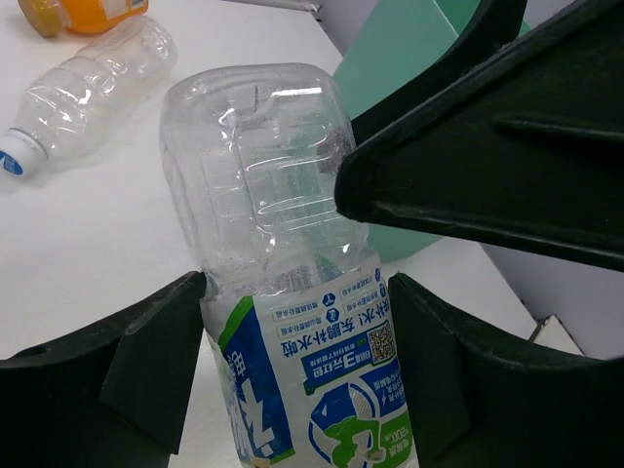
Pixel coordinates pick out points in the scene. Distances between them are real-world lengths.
The distance of point (587, 428) from point (378, 397) is about 8.0 cm.
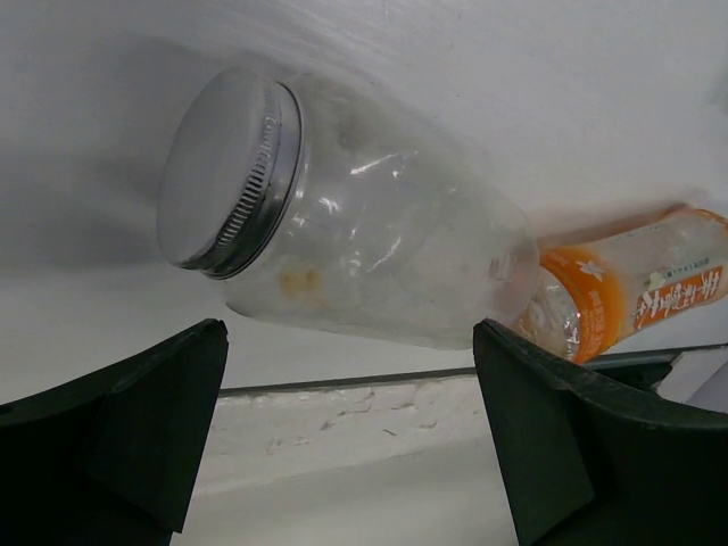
The distance of point (415, 418) from the metal cap at pixel (221, 173) is about 26.4 cm.
